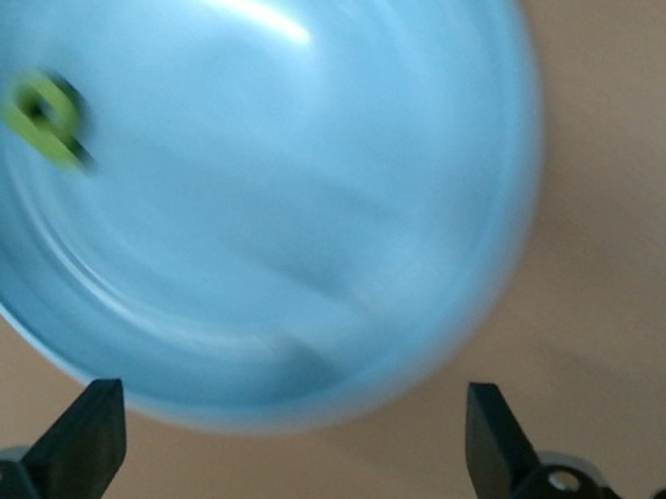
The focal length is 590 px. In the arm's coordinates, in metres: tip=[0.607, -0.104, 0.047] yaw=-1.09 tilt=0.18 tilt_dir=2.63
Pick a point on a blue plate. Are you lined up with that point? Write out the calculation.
Blue plate: at (224, 97)
Going straight down, the gripper lands at: (317, 355)
Gap right in the image: about -0.031 m
Gap up in the image: about 0.088 m
Image right, in the arm's axes = (cos(yaw), sin(yaw)) = (cos(-1.09), sin(-1.09)) = (0.462, -0.887)
Image up, in the arm's axes = (-sin(yaw), cos(yaw)) = (0.887, 0.462)
Move = gap right * image right + gap up * image up = -0.031 * (0.462, -0.887) + 0.088 * (0.887, 0.462) = (0.064, 0.068) m
Goal = tip + move = (0.607, -0.104) + (0.064, 0.068) = (0.671, -0.036) m
Distance to move = sqrt(0.064^2 + 0.068^2) = 0.093 m
Lined up (within 0.02 m)? 0.093 >= 0.02, so no
